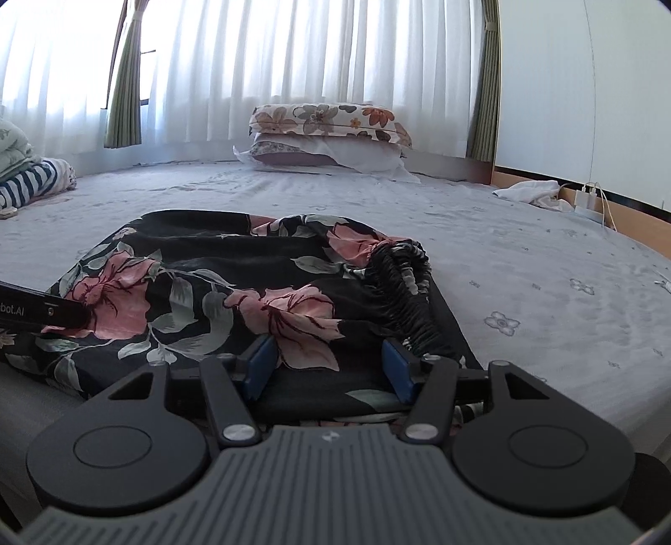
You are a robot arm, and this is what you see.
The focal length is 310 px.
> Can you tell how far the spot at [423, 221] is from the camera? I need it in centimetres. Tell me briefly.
In this image, the depth of the spot at [423, 221] is roughly 55.6 centimetres.
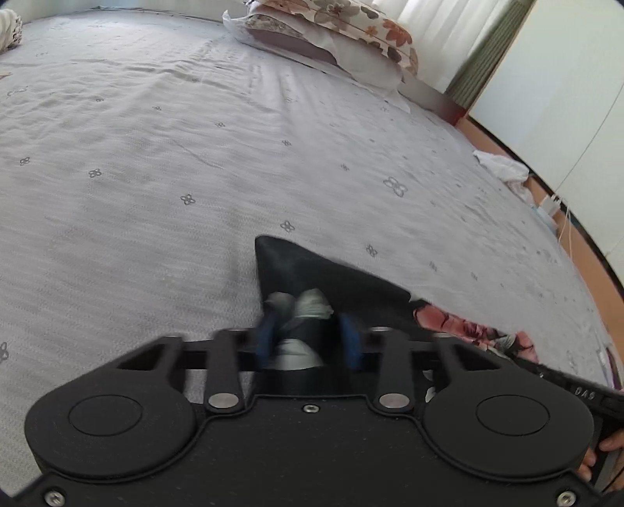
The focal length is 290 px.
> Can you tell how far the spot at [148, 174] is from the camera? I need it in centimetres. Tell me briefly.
In this image, the depth of the spot at [148, 174] is roughly 21.2 centimetres.
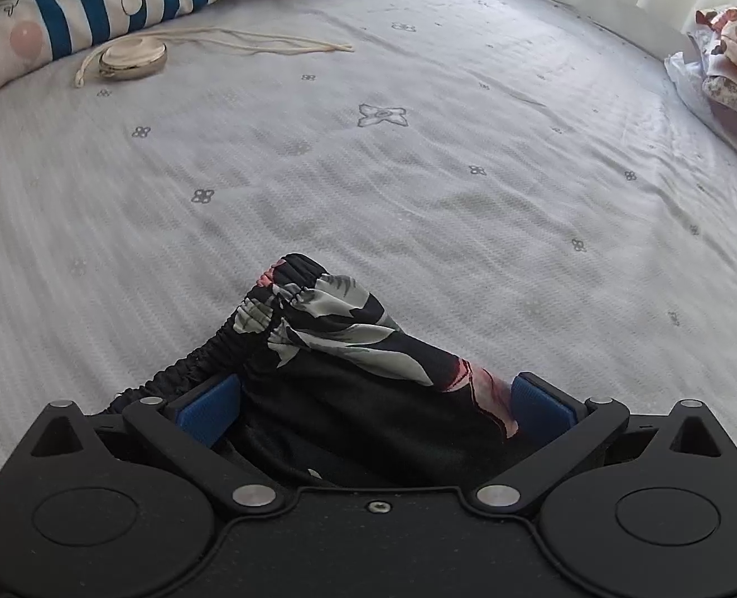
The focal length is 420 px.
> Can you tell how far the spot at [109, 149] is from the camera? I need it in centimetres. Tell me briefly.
In this image, the depth of the spot at [109, 149] is roughly 21.5 centimetres.
